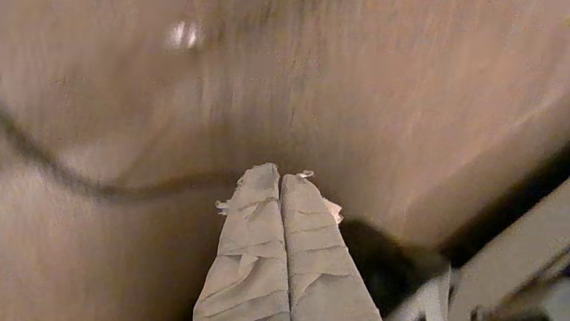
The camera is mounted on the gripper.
Question: I need the actual distance from the point at (430,144) to the point at (203,181), not the on-screen one. Answer in inches. Answer in JSON.
Answer: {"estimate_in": 23.8}

Question: What is the depth value of the point at (423,108)? Answer in inches. Answer in JSON.
Answer: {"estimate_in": 38.2}

Question: What distance is the point at (203,181) from the camera at? Answer in inches. Answer in JSON.
Answer: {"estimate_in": 24.9}

Question: Assess if the point at (297,52) is at a larger distance from the camera than the point at (535,22). Answer in JSON.
Answer: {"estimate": false}

Question: Can you see whether the point at (430,144) or the point at (529,156) is farther from the camera? Answer in JSON.
Answer: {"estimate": "point at (529,156)"}

Question: what depth is the point at (458,125) at
Answer in inches. Answer in JSON.
Answer: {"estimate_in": 43.6}

